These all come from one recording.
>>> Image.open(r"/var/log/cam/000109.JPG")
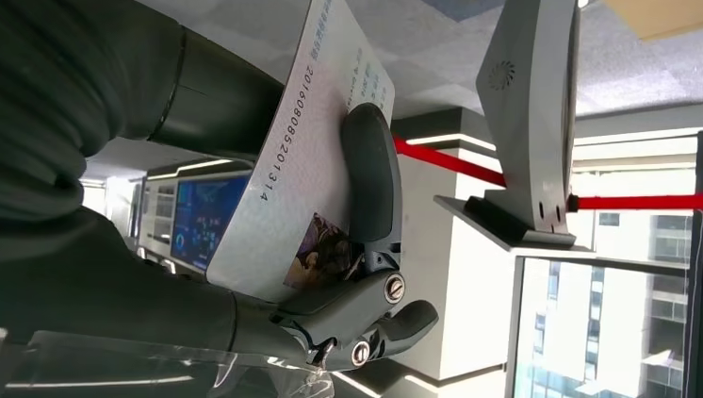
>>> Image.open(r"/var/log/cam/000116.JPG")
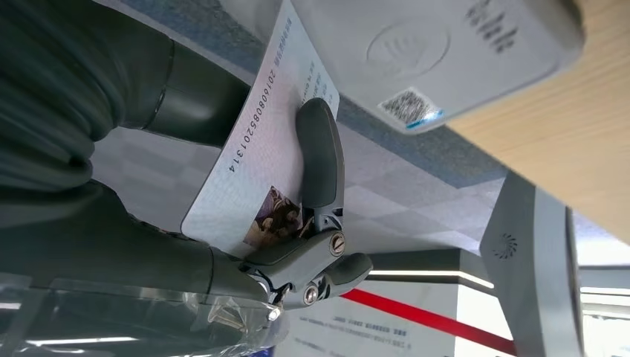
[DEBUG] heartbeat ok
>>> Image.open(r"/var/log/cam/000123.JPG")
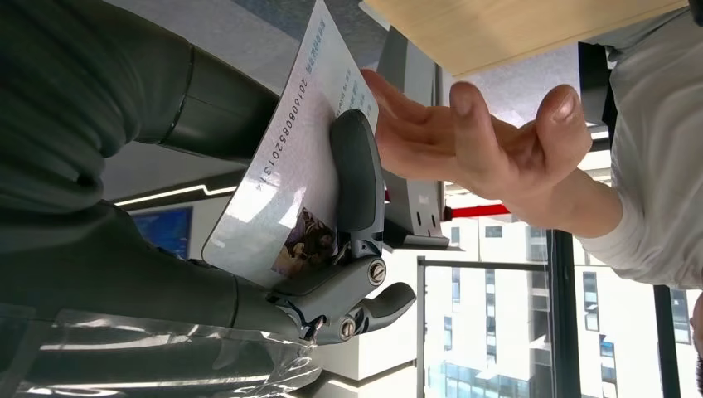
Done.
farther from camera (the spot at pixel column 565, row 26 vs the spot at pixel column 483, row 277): The spot at pixel column 483, row 277
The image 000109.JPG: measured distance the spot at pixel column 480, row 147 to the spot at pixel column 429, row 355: 1.78 meters
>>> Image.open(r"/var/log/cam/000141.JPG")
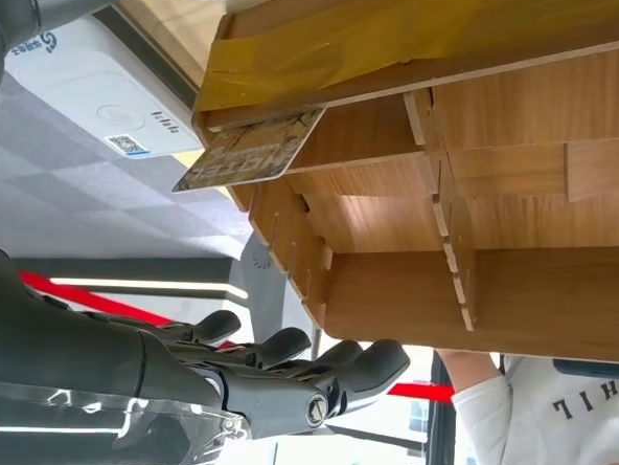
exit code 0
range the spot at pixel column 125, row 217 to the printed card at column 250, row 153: 3.01 meters
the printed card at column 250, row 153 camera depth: 0.17 meters
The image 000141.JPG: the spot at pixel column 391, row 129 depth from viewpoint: 0.19 meters
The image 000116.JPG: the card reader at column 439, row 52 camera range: 0.12 meters
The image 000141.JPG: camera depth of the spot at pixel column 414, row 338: 0.27 meters
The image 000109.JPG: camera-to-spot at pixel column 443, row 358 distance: 3.15 meters
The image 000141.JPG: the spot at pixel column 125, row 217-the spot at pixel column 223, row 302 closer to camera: The spot at pixel column 125, row 217
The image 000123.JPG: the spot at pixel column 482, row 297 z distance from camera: 3.76 meters
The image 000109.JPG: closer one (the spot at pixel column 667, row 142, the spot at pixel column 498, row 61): The spot at pixel column 498, row 61
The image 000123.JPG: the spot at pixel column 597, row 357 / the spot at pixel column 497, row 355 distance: 0.87 meters
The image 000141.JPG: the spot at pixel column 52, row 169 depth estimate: 2.35 meters
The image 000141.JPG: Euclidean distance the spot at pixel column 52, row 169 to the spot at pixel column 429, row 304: 2.56 meters
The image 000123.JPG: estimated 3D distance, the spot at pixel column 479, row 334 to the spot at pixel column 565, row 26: 3.80 meters
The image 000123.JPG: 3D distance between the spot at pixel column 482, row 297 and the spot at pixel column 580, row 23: 3.68 meters
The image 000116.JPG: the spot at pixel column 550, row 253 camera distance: 1.07 meters
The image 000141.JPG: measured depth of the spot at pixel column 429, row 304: 0.28 meters
